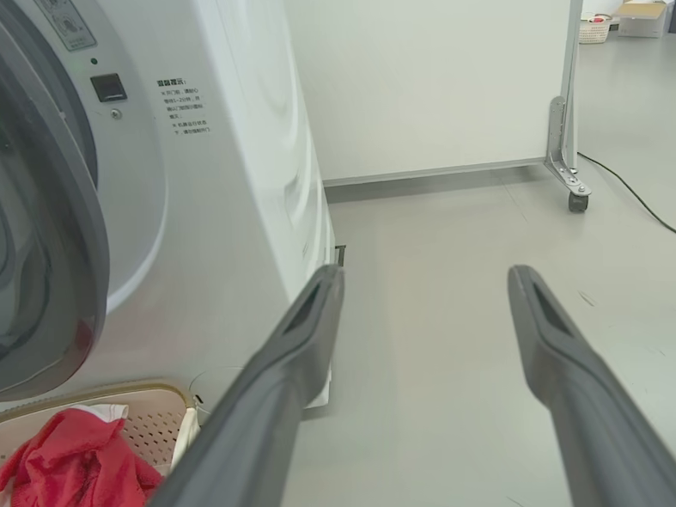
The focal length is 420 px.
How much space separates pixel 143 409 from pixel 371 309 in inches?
15.67

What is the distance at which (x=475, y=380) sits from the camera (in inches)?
24.01

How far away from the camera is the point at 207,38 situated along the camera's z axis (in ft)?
1.148

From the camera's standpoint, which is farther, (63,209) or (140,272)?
(140,272)

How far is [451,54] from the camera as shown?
910 mm

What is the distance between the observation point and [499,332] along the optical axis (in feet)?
2.220

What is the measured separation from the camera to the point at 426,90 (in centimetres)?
95.4

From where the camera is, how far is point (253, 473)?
0.064 m

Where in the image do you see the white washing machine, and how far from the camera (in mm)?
(238, 144), 392 mm

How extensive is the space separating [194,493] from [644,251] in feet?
3.162

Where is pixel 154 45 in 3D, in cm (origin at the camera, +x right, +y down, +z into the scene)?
(-13.9, -15.9, 35.0)

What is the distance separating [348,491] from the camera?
0.514 metres

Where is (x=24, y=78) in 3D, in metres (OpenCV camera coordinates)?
(-0.175, -0.098, 0.264)

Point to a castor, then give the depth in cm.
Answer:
(578, 204), 91.2 cm

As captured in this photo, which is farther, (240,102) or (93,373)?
(93,373)

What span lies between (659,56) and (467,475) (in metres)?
2.656

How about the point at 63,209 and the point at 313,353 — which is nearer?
the point at 313,353

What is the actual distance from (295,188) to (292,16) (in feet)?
1.603

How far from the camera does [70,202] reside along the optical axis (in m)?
0.295
